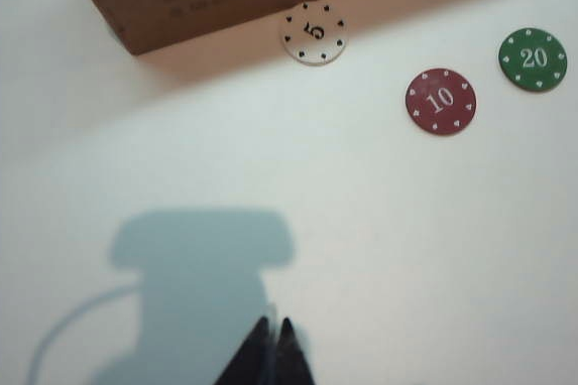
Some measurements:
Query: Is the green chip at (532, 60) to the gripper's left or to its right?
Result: right
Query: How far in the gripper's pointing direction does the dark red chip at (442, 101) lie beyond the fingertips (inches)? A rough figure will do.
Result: roughly 7 inches
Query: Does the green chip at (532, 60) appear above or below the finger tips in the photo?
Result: above
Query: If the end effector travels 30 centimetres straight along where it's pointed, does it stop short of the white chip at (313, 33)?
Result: no
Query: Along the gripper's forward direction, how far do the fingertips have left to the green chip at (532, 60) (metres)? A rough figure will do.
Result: roughly 0.19 metres
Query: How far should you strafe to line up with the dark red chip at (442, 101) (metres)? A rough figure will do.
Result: right: 0.08 metres
